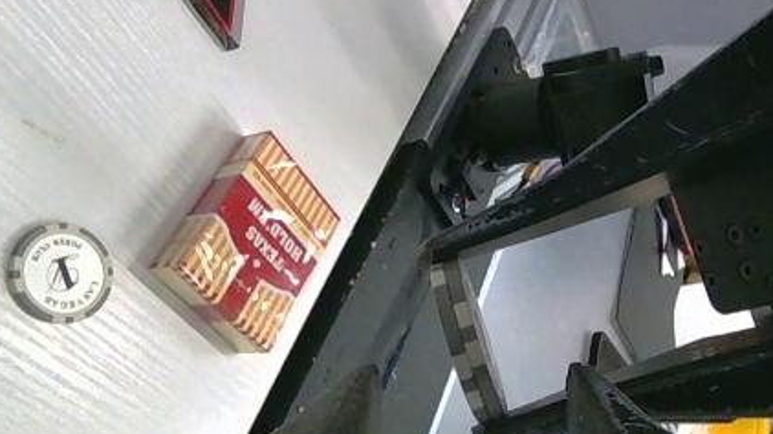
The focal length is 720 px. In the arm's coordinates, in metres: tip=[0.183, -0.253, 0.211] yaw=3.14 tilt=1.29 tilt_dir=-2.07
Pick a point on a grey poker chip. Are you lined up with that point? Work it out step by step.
Grey poker chip: pixel (59, 264)
Going straight down, the gripper lands at: (459, 373)
Error right in the image ≈ 0.023 m (as if seen from straight overhead; perspective puts the point's pixel left of the landing spot)
Error up in the image ≈ 0.045 m
Image right, in the arm's axes = (cos(yaw), sin(yaw)) = (cos(3.14), sin(3.14)) = (-1.000, 0.002)
Image up, in the arm's axes = (-sin(yaw), cos(yaw)) = (-0.002, -1.000)
Move = error right * image right + error up * image up = 0.023 * (-1.000, 0.002) + 0.045 * (-0.002, -1.000) = (-0.023, -0.045) m
Target = tip + move = (0.183, -0.253) + (-0.023, -0.045) = (0.160, -0.298) m
Length of the move = sqrt((-0.023)^2 + (-0.045)^2) = 0.051 m
Lined up (within 0.02 m)? 0.051 >= 0.02, so no
